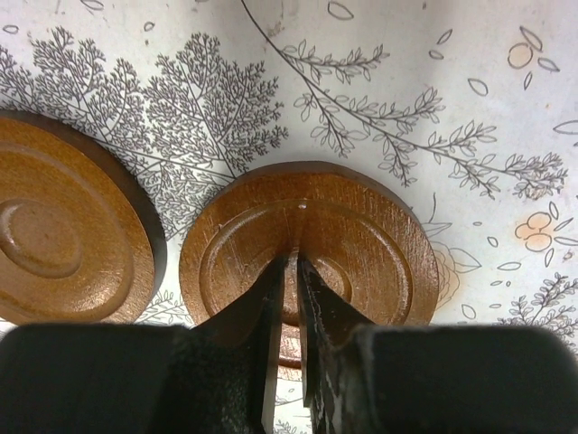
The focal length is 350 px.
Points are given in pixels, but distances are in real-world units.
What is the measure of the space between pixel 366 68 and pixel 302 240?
6.6cm

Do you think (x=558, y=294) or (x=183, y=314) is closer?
(x=558, y=294)

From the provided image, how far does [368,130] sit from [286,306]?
3.22 inches

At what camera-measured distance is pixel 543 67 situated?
0.111 m

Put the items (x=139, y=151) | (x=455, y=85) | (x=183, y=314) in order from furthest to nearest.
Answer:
(x=183, y=314)
(x=139, y=151)
(x=455, y=85)

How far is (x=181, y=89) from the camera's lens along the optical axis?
126 millimetres

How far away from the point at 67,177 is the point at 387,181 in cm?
12.4

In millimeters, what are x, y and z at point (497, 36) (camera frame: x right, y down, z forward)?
(64, -57, 109)

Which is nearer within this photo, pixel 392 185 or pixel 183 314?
pixel 392 185

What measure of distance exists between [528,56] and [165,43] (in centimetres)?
11.8

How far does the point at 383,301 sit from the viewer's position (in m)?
0.147

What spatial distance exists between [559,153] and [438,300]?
74 mm

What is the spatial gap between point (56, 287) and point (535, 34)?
0.700 feet

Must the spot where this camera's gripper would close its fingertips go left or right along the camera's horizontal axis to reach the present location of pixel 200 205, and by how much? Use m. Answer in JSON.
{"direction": "left", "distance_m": 0.037}

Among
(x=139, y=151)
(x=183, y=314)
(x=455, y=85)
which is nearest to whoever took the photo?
(x=455, y=85)

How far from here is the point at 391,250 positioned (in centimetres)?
13.5

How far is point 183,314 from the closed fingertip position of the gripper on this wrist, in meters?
0.067

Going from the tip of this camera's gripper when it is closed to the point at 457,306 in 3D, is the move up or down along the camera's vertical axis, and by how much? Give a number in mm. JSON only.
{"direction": "down", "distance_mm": 20}

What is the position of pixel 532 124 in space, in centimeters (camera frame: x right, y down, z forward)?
(8.2, -3.3, 11.9)

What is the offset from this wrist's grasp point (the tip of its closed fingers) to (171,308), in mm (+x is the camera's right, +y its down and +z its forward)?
(-60, 25, 27)

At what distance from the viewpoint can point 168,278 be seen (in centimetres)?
16.7

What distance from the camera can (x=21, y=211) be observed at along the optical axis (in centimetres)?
14.9

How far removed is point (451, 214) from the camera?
13.7cm

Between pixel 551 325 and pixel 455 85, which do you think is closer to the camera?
pixel 455 85

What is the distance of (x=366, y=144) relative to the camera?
12.8cm

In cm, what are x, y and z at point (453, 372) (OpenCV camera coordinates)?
(1.4, 1.3, 3.1)

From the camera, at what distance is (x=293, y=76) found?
0.120 meters
